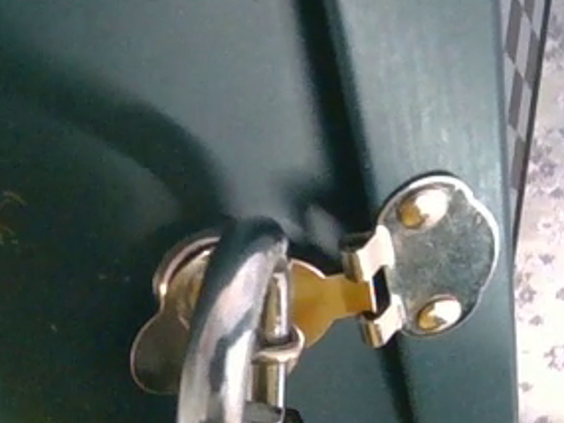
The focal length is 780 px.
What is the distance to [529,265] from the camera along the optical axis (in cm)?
71.6

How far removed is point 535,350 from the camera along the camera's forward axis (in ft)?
2.286

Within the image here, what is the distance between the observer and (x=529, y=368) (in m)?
0.696

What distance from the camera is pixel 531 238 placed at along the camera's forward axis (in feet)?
2.363
